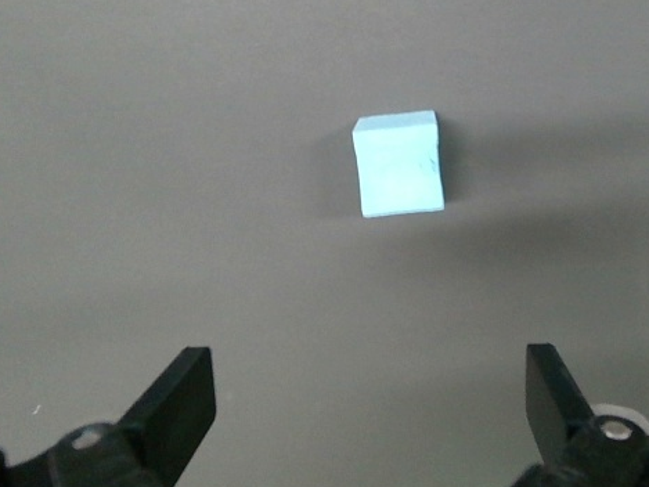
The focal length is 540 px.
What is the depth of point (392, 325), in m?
0.47
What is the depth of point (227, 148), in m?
0.43
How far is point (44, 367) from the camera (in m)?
0.49
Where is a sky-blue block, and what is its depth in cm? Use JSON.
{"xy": [396, 144], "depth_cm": 36.4}
